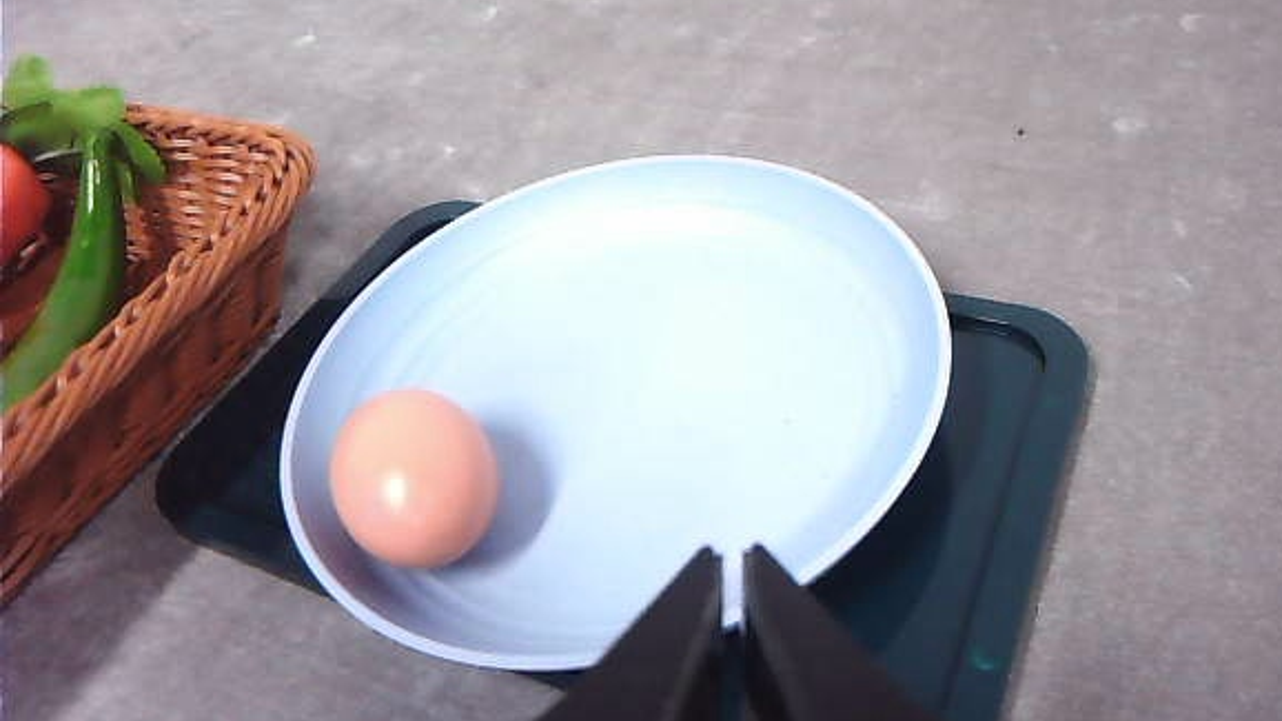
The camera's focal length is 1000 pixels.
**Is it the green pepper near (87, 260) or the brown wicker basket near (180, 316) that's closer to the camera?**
the brown wicker basket

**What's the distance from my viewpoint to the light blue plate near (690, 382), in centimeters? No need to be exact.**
about 32 cm

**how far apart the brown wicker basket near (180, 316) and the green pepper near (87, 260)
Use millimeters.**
about 86 mm

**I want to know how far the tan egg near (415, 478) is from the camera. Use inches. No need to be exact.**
about 10 in

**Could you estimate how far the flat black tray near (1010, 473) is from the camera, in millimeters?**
about 282 mm

